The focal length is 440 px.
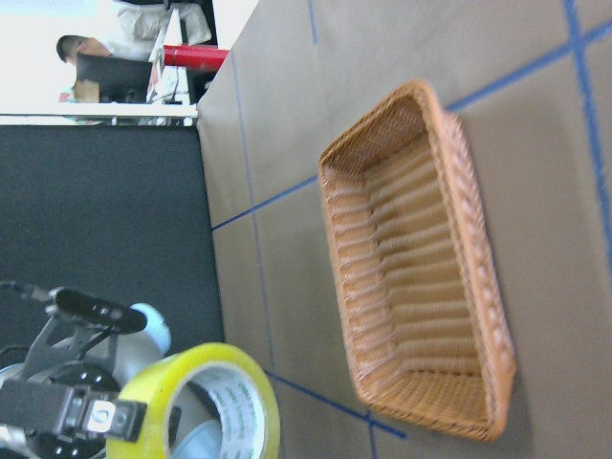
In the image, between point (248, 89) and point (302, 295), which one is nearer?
point (302, 295)

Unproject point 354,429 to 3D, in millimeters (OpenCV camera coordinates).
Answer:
(79, 338, 741)

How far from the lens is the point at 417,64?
524 millimetres

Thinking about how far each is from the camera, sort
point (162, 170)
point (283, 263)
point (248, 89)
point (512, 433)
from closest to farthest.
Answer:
point (512, 433)
point (283, 263)
point (248, 89)
point (162, 170)

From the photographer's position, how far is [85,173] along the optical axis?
129.7cm

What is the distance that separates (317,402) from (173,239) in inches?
29.34

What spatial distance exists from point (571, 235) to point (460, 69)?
0.21 metres

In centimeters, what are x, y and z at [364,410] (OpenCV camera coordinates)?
(9.2, 29.1, 70.4)

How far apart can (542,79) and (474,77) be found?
0.08 meters

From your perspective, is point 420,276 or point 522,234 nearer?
point 522,234

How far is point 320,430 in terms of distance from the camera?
85.1cm

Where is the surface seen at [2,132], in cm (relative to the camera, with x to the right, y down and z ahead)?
(-84.6, -26.6, 122.2)

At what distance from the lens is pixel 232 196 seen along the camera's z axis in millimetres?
1202

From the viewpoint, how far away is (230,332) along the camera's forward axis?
1348 millimetres

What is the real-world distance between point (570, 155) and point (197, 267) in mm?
1187

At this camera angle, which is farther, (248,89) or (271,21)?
(248,89)

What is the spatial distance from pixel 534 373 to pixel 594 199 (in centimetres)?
17.5

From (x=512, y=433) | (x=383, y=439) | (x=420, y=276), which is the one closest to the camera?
(x=512, y=433)

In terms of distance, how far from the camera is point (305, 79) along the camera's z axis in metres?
0.78

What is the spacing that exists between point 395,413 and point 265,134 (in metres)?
0.64

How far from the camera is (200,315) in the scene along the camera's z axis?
1382 millimetres

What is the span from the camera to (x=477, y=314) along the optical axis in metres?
0.40

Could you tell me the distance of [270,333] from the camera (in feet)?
3.44
